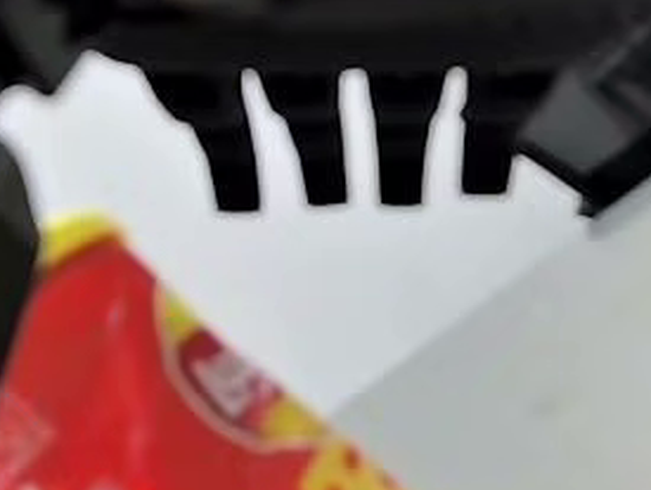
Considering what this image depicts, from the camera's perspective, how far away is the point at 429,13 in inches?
2.45

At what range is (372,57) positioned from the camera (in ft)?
0.248

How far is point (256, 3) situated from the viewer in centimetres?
6.1

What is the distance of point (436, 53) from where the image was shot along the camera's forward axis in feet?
0.245

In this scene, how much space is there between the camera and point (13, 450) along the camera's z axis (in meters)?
0.115

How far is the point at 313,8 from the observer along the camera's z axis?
6.2cm

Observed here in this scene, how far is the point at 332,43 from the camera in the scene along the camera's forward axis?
7.1 centimetres

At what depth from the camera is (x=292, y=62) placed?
0.076 metres

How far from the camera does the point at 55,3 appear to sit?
2.38 inches
